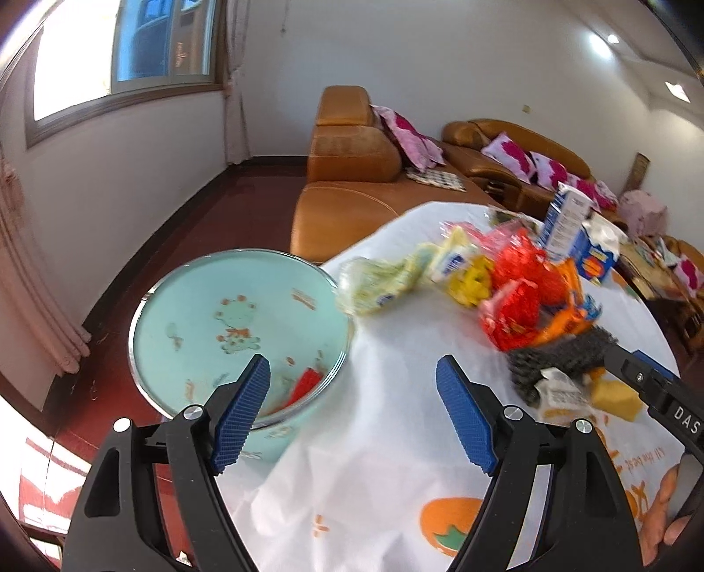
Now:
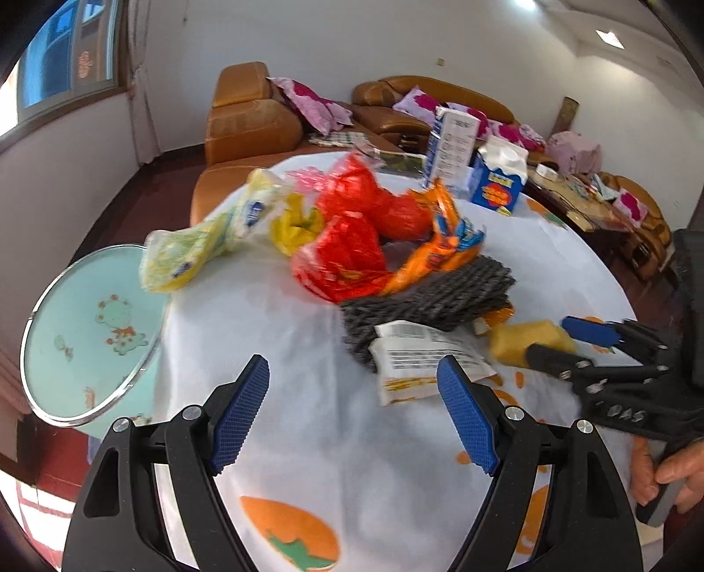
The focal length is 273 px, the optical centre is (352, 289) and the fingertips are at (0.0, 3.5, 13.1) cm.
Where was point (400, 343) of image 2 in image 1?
[556, 384]
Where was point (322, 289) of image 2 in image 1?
[495, 337]
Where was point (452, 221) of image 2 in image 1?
[579, 295]
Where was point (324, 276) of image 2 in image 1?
[501, 327]
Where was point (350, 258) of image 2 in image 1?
[519, 316]
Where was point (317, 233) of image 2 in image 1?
[492, 290]
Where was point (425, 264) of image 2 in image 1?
[563, 327]
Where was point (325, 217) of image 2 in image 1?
[501, 278]
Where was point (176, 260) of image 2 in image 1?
[373, 289]
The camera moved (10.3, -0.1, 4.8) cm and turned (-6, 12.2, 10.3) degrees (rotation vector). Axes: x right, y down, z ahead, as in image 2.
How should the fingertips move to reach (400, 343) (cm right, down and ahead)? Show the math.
Match in image 1: (556, 384)
Lens distortion: too large to triangulate
Depth ≈ 14.4 cm
Right of the camera = (x - centre x) × depth / focal length = (400 - 352) × 14.4 / 273 = 2.5 cm
Down from the camera = (y - centre y) × depth / focal length = (343 - 289) × 14.4 / 273 = 2.8 cm
From the fingertips = (right, down, depth) - fingertips = (2.5, 2.8, 14.4) - (0.0, 3.5, 13.1) = (2.5, -0.7, 1.3) cm
Would closing now pinch that exact spot? maybe
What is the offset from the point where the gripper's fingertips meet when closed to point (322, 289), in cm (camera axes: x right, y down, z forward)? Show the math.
Match in image 1: (495, 337)
Lens distortion: too large to triangulate
Depth ≈ 19.1 cm
Right of the camera = (x - centre x) × depth / focal length = (322 - 352) × 19.1 / 273 = -2.1 cm
Down from the camera = (y - centre y) × depth / focal length = (289 - 289) × 19.1 / 273 = 0.0 cm
From the fingertips = (right, down, depth) - fingertips = (-2.1, 0.0, 19.1) - (0.0, 3.5, 13.1) = (-2.1, -3.5, 6.0) cm
Would closing now pinch that exact spot? no
